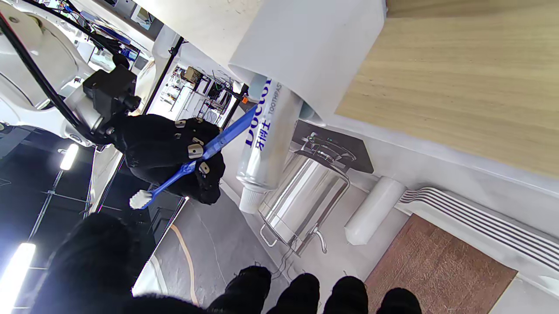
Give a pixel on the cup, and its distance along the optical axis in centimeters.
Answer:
[305, 47], 16.9 centimeters

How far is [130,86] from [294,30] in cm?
16.9

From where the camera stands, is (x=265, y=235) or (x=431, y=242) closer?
(x=431, y=242)

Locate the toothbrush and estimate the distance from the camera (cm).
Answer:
(185, 170), 28.2 cm

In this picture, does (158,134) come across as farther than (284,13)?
Yes

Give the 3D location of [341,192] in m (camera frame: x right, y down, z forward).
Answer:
(0.174, 0.068, 0.613)

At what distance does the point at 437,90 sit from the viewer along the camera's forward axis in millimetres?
278

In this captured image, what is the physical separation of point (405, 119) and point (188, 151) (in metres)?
0.37

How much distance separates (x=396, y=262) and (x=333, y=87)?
0.41 meters

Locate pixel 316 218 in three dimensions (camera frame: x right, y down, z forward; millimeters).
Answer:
(114, 138, 628)

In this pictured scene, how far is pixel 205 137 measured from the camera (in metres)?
0.29

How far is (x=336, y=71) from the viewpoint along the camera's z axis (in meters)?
0.19

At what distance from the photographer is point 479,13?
0.533 feet

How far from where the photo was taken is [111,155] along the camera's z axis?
165.8 centimetres

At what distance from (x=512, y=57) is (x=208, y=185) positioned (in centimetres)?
30.5

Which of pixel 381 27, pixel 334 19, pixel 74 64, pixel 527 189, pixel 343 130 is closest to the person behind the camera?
pixel 334 19

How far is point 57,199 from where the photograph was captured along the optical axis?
130.01 inches

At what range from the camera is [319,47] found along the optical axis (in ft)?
0.56

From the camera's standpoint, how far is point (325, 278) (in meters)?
0.55

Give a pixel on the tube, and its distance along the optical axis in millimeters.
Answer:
(264, 144), 173 millimeters
